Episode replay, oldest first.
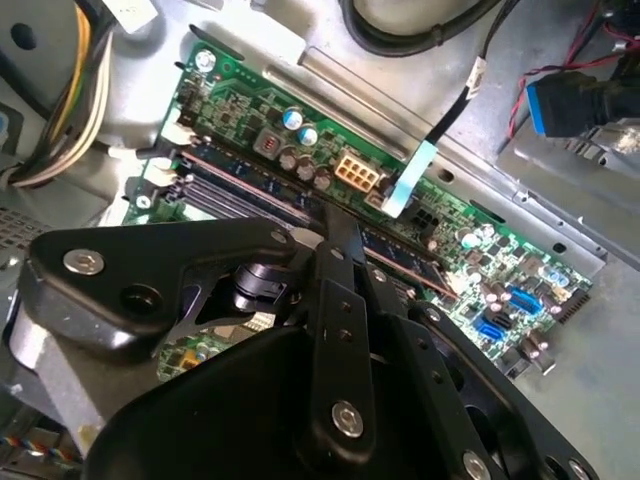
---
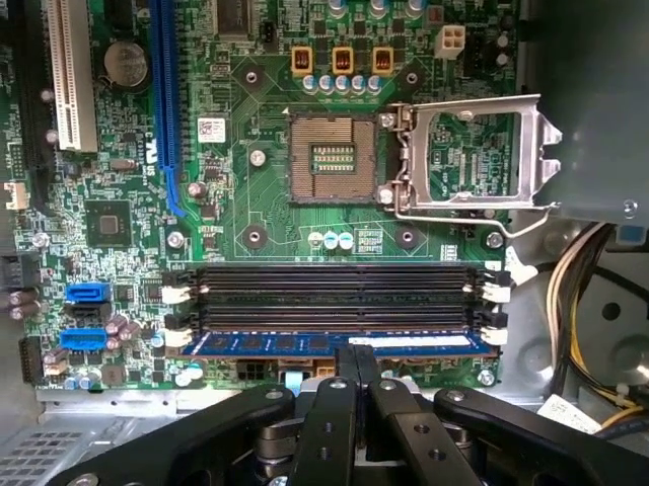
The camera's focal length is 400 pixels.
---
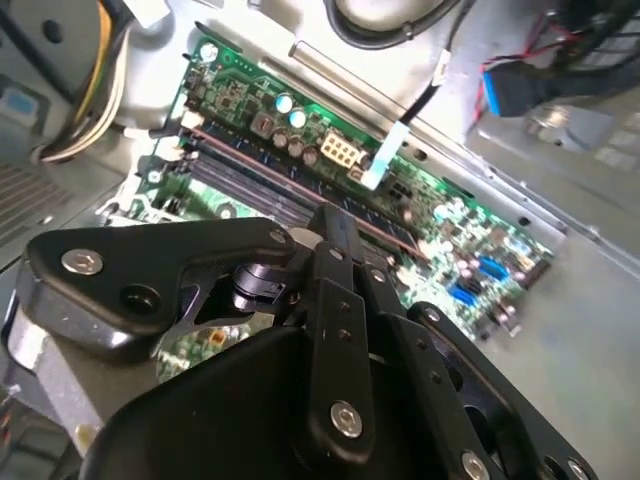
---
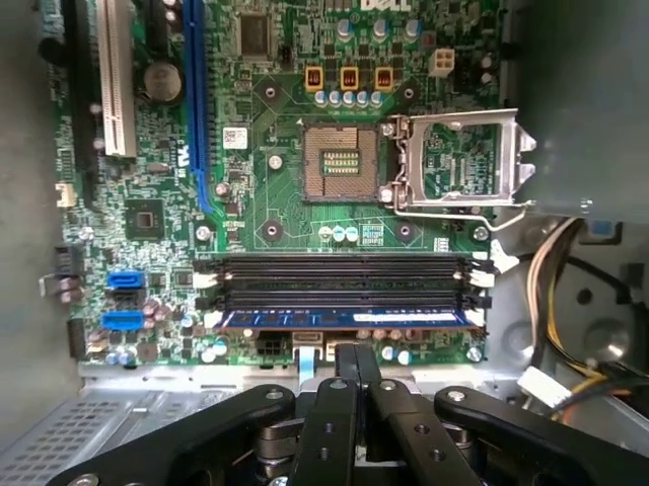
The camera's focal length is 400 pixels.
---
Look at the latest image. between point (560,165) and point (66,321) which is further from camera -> Point (66,321)
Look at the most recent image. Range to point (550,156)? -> 183 millimetres
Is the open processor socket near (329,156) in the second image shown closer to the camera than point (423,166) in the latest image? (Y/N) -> Y
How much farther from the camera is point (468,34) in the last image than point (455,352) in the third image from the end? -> 42 millimetres
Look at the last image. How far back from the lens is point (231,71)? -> 213 millimetres
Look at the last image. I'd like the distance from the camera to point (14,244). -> 195 millimetres
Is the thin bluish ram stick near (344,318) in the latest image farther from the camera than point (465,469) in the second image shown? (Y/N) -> Y
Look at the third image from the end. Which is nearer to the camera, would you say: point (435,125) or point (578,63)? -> Point (578,63)
